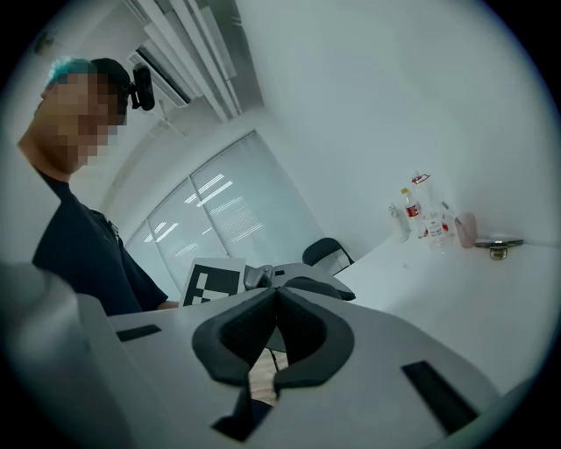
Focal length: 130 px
Query: How far away from the viewer does the point at (211, 157) sit?
A. 5.4 m
B. 2.9 m
C. 0.9 m
D. 1.6 m
Result: D.
Query: is the point at (272, 165) further away than 0.73 m from cam
A. Yes
B. No
Result: A.
Query: Which is at less depth: the point at (166, 275) or the point at (383, 153)?
A. the point at (166, 275)
B. the point at (383, 153)
Result: B.
Query: What's the z-distance of the point at (343, 224) from the camera?
A. 0.8 m
B. 0.5 m
C. 1.3 m
D. 0.3 m
Result: C.
Query: Can you tell how far the point at (223, 141) is from the camera?
A. 3.3 m
B. 1.6 m
C. 2.3 m
D. 1.1 m
Result: B.
Query: Camera distance of the point at (224, 206)?
A. 1.6 m
B. 1.1 m
C. 0.7 m
Result: A.
Query: Determine the distance from the point at (223, 141) to the point at (166, 275).
A. 3.7 m
B. 2.3 m
C. 10.3 m
D. 6.2 m
Result: B.
